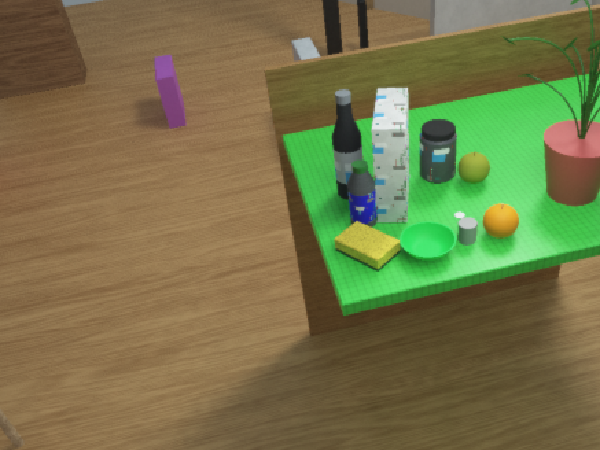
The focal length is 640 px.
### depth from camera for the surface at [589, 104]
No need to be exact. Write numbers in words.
one hundred sixteen centimetres

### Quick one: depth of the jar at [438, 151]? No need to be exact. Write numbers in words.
one hundred thirty-one centimetres

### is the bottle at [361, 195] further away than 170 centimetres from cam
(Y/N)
N

